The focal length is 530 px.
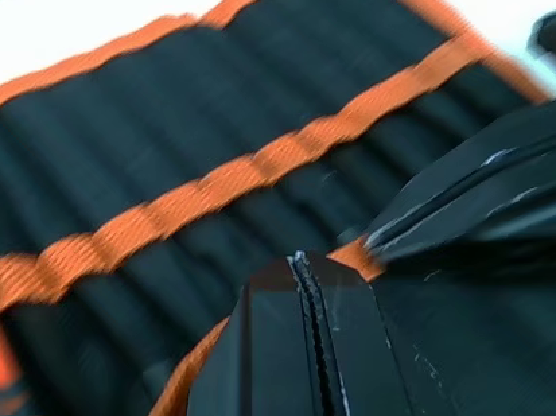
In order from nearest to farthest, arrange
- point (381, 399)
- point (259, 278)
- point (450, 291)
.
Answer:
point (381, 399) < point (259, 278) < point (450, 291)

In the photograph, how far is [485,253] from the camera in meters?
0.108

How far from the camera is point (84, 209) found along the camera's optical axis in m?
0.115

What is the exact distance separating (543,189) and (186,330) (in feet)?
0.241

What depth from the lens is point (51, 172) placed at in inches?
4.83

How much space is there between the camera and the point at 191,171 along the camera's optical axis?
0.125 meters

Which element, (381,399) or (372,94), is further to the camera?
(372,94)

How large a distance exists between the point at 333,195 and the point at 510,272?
4.2 centimetres

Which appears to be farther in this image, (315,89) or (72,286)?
(315,89)

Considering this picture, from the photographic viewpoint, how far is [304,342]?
68mm

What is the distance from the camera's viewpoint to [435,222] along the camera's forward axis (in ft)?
0.356

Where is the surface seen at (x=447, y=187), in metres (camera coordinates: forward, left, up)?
(0.111, -0.035, 0.004)

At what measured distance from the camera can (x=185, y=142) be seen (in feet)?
0.432

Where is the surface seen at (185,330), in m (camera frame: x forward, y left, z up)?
(0.101, 0.018, -0.024)

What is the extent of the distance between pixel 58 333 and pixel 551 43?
0.141m

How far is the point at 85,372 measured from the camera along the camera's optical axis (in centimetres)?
9.4

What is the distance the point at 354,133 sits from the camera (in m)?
0.136

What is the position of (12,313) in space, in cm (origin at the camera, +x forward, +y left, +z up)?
(9.6, 5.0, -2.0)

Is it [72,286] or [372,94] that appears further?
[372,94]

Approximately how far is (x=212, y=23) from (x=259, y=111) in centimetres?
4.6

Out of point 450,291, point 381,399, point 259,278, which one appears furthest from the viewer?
point 450,291

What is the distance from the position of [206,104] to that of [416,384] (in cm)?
9.8

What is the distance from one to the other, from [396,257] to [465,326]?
0.77 inches
